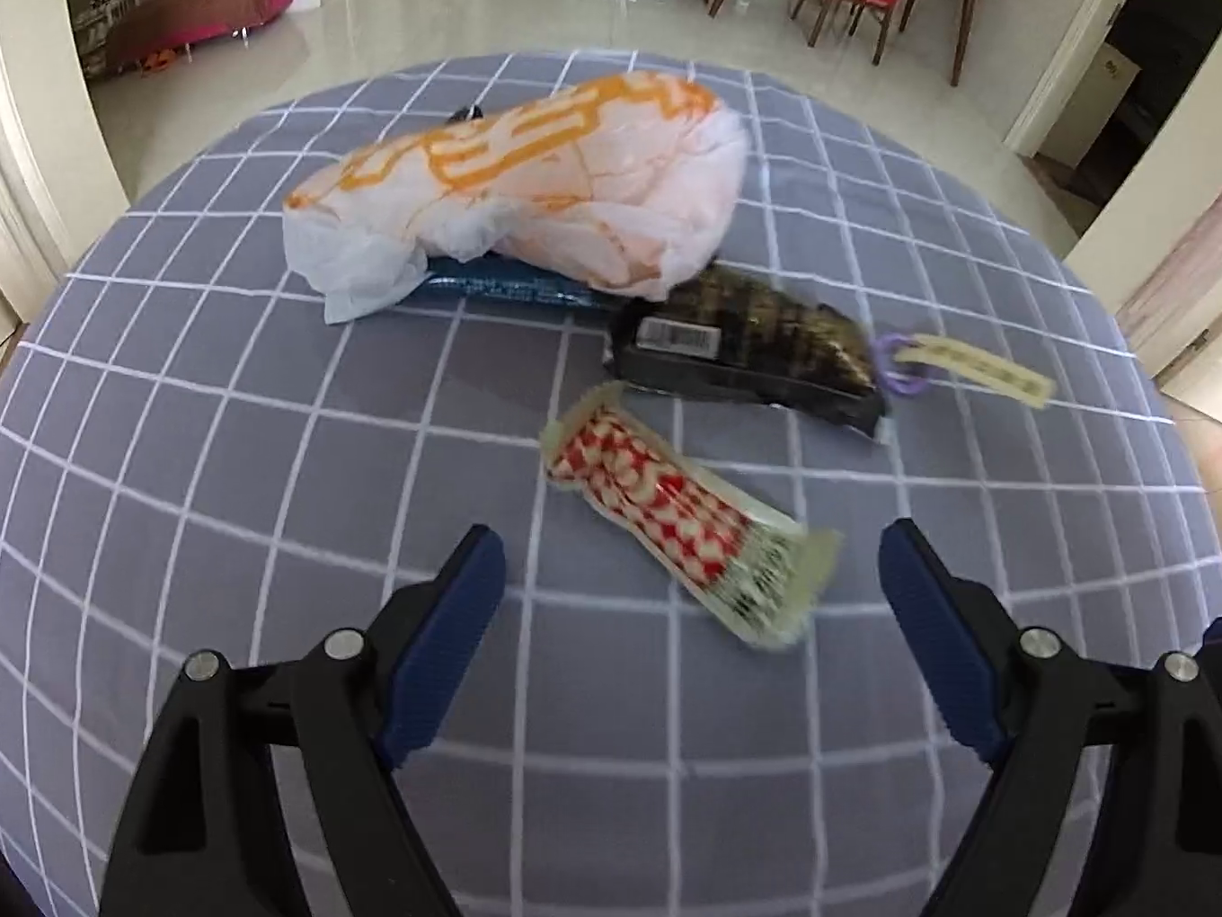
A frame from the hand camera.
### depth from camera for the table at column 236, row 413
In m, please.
Roughly 0.112 m.

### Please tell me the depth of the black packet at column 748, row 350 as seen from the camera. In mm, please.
It's about 148 mm away.

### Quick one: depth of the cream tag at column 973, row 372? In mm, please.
It's about 167 mm away.

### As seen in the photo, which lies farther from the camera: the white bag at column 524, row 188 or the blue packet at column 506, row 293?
The blue packet is the farther one.

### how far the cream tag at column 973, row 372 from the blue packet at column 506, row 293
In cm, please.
Estimated: 14.7 cm.

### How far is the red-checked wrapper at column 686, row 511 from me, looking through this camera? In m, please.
The red-checked wrapper at column 686, row 511 sits about 0.124 m away.

